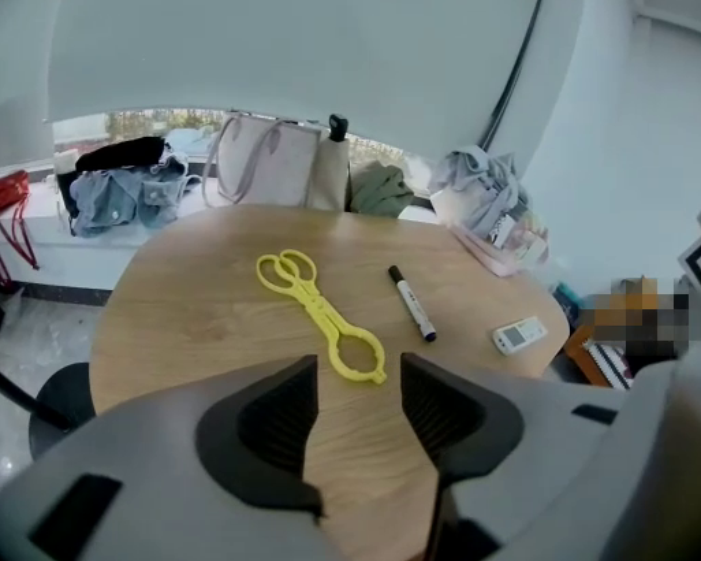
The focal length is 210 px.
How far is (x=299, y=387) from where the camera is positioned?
3.20 inches

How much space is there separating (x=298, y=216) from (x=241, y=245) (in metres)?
0.16

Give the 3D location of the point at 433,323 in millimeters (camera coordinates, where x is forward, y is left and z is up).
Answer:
(294, -123, -66)

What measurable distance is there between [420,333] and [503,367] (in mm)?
144

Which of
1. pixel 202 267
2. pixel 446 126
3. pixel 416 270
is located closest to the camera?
pixel 202 267

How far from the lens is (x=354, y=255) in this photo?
37.1 centimetres

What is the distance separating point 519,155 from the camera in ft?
2.11

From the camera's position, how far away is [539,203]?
2.743 ft

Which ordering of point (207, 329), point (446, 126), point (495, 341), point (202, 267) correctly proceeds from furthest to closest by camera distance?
point (446, 126)
point (495, 341)
point (202, 267)
point (207, 329)

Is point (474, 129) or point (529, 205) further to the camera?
point (474, 129)

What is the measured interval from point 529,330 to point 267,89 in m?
0.86

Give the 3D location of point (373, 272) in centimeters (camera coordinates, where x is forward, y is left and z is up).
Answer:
(34.7, -3.9, 1.2)

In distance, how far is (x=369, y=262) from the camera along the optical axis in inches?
14.54

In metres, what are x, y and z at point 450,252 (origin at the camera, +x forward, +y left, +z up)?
(0.503, -0.261, 0.070)

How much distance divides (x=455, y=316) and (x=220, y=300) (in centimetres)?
33.9

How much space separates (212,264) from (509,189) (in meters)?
0.86

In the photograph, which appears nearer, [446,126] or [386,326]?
[386,326]

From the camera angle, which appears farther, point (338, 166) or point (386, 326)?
point (338, 166)

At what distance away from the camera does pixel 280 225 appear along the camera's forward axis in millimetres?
378

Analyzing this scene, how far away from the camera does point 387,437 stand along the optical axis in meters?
0.17

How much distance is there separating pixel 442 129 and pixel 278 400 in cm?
101.3

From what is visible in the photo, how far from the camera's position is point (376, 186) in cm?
51.7

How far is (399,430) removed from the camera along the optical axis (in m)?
0.17
